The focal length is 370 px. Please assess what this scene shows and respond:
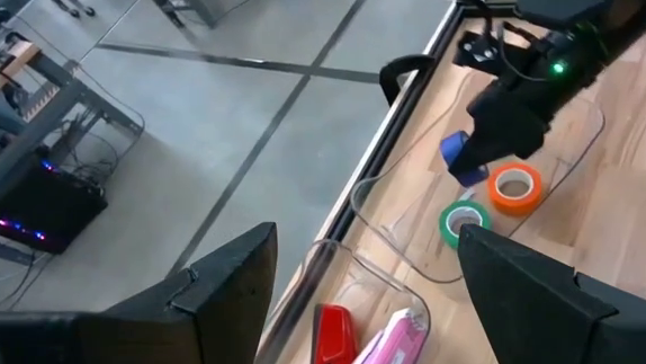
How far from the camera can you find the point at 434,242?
472 mm

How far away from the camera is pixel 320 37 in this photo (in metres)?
2.486

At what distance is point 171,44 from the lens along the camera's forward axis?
357.3 cm

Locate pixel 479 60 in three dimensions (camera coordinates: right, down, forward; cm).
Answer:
(14.1, -10.9, 32.1)

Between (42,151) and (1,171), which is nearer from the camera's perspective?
(1,171)

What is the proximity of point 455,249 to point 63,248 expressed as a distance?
284.1 cm

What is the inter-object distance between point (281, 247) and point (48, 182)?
1.655 m

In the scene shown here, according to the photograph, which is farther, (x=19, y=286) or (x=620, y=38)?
(x=19, y=286)

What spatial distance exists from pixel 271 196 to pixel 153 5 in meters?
3.813

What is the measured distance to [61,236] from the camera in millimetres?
2468

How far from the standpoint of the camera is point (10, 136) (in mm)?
2347

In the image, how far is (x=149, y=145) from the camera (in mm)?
2747

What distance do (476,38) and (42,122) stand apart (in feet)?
9.124

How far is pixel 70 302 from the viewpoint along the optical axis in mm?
2198

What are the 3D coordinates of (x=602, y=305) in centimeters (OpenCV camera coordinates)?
(4.8, 2.1, 5.9)

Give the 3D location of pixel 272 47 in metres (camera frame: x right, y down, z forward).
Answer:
(-0.367, -0.988, 2.702)

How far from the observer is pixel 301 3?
9.412 feet

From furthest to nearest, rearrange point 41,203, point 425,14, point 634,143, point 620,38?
point 41,203
point 425,14
point 634,143
point 620,38

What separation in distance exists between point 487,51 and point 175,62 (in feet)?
11.438

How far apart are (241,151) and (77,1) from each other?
4.268 m

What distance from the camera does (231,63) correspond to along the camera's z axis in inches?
112.67

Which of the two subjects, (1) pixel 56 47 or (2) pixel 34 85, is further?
(1) pixel 56 47

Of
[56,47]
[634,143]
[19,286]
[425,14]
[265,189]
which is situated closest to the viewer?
[634,143]
